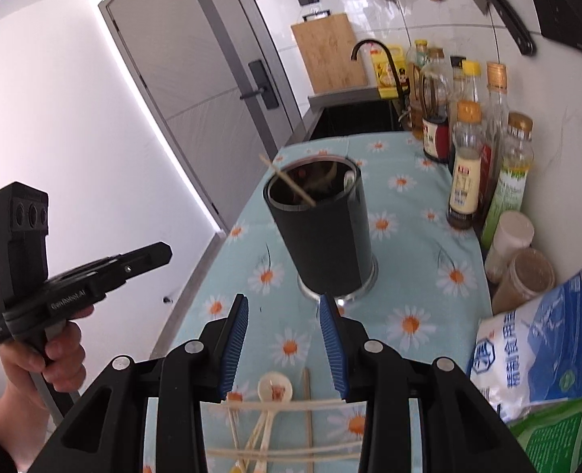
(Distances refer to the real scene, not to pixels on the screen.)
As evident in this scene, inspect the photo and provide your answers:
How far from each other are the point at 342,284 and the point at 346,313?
0.141ft

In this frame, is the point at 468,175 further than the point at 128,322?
No

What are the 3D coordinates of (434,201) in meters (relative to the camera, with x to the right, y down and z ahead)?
(0.263, -0.064, 0.395)

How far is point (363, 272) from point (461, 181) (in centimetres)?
19.6

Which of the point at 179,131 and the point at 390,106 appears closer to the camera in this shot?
the point at 390,106

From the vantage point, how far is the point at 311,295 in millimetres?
338

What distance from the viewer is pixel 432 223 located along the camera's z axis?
0.363 meters

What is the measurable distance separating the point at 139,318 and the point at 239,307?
1.584m

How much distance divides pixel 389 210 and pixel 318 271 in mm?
211

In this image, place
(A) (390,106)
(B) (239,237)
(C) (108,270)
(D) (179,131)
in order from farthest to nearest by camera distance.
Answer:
1. (D) (179,131)
2. (A) (390,106)
3. (B) (239,237)
4. (C) (108,270)

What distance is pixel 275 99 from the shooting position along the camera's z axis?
112.2cm

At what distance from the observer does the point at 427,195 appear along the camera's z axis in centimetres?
41.3

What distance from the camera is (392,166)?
1.687ft

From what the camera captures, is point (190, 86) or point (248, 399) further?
point (190, 86)

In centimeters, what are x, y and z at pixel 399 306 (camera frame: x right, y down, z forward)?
(14.0, 9.0, 28.8)

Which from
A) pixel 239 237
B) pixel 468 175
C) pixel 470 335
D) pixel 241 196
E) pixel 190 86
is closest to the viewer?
pixel 470 335

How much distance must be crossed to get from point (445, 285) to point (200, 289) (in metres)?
0.401

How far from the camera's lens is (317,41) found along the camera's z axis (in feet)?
2.710

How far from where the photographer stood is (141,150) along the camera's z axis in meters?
1.318

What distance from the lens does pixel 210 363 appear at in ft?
0.238

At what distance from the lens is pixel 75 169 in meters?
0.911

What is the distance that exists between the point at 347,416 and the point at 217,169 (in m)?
1.601

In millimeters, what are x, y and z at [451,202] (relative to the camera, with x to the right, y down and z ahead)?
(250, -53, 323)
